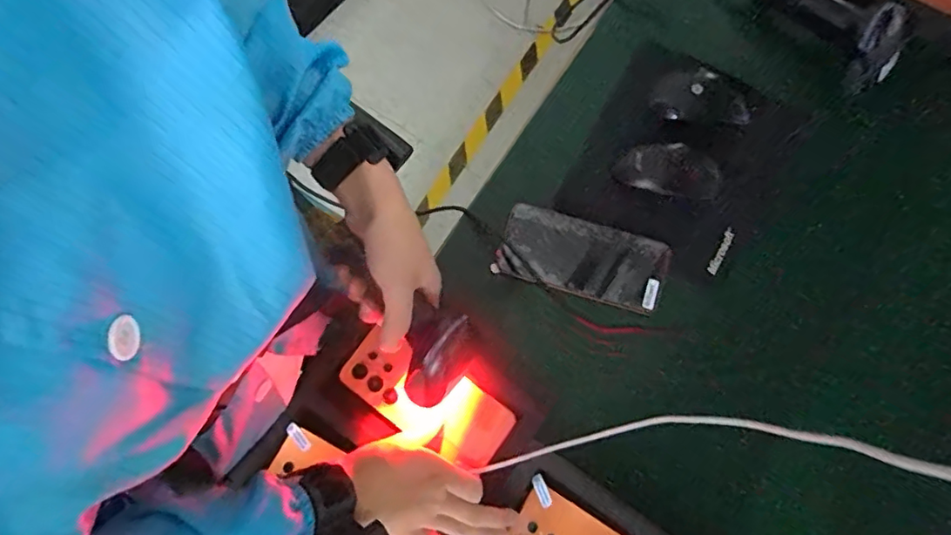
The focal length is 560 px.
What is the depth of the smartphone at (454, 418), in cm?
55.3
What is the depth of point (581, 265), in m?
0.581
